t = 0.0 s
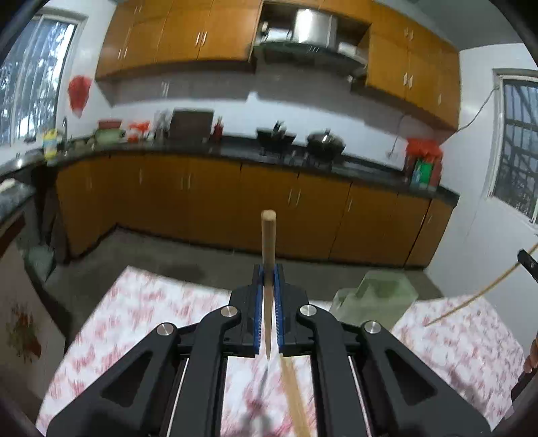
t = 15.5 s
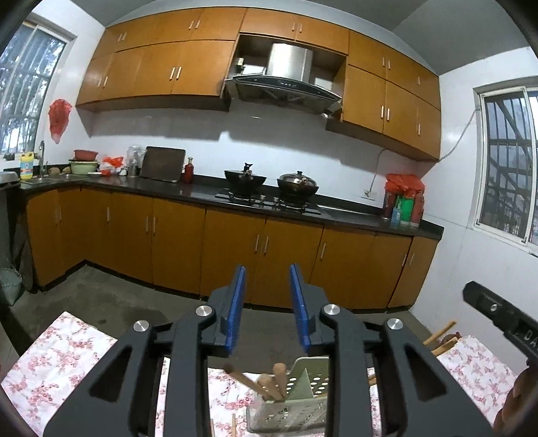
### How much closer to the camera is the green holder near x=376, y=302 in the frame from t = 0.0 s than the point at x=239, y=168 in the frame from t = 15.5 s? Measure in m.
1.54

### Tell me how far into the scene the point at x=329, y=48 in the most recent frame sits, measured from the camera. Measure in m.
1.26

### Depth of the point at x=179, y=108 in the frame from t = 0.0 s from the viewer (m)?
1.68

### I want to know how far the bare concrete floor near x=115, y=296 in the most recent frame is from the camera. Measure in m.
1.16

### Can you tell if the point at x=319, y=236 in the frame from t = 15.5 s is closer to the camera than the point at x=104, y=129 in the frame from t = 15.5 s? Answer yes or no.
yes

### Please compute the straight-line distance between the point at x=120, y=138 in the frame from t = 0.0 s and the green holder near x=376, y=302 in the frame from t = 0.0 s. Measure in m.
2.34

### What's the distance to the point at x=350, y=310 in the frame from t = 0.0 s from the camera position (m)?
0.26

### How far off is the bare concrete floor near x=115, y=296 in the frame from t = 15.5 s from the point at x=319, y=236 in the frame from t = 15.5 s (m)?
1.54

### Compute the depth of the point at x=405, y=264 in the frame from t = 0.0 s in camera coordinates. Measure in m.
1.64

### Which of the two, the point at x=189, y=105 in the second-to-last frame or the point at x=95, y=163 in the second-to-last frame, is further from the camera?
point at x=189, y=105 in the second-to-last frame

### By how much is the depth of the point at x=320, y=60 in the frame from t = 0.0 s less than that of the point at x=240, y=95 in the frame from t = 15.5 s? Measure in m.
0.29

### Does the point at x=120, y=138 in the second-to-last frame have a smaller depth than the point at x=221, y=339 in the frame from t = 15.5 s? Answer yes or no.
no

